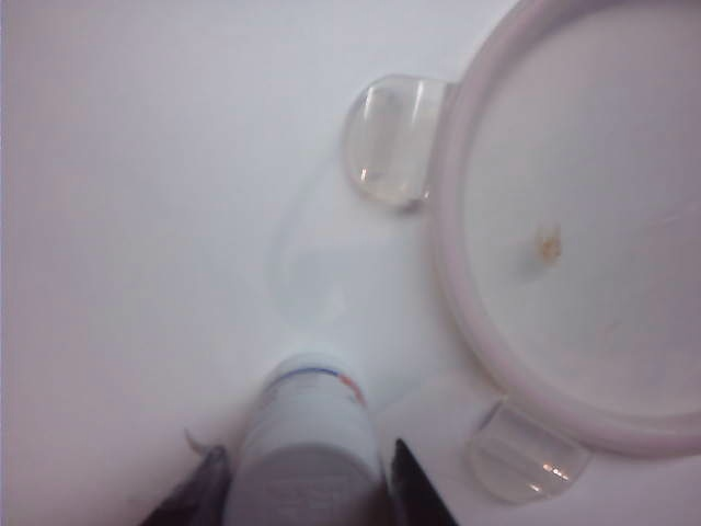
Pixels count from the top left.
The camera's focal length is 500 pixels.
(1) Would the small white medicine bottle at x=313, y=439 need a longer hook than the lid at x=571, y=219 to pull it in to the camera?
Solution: no
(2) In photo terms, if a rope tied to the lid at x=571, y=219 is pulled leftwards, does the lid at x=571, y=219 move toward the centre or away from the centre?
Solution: toward the centre
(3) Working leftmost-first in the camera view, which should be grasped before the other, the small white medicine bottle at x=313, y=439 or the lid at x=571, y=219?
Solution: the small white medicine bottle
